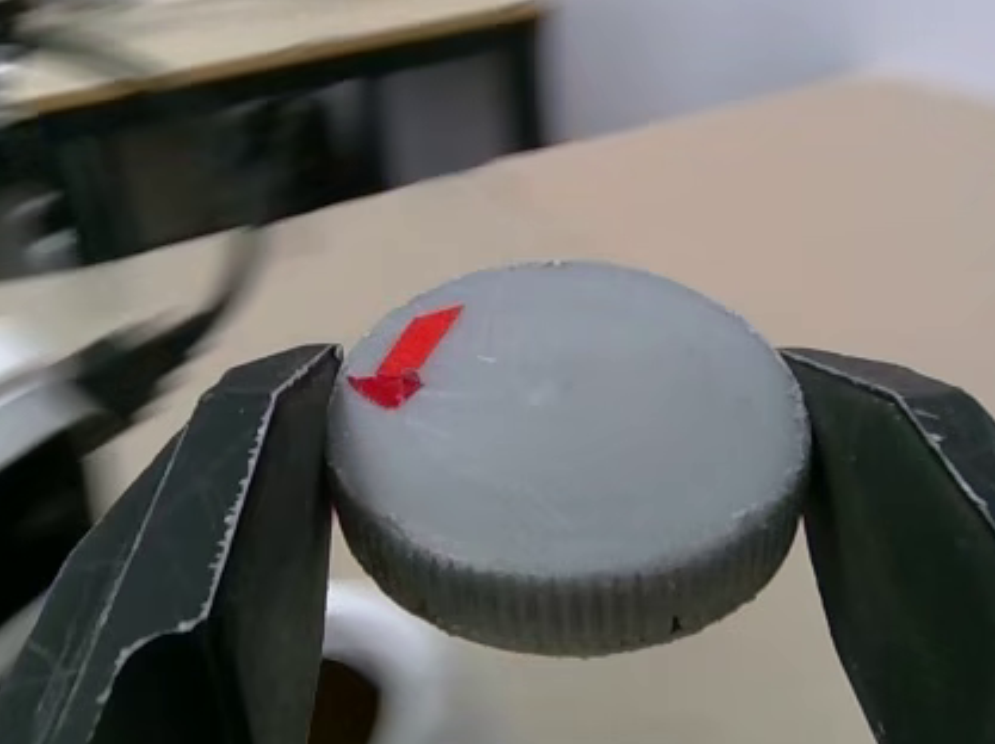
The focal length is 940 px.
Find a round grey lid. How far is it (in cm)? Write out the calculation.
Pixel: (569, 444)
Edges: (330, 459), (807, 459)
Size in the image = 807 - 330 = 477 px
Real size ≈ 4.5 cm
Distance = focal length × real size / size in the image = 940 × 4.5 / 477 = 8.9 cm
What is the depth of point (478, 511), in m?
0.082
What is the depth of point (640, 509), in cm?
8.2
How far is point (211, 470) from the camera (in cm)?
7.1
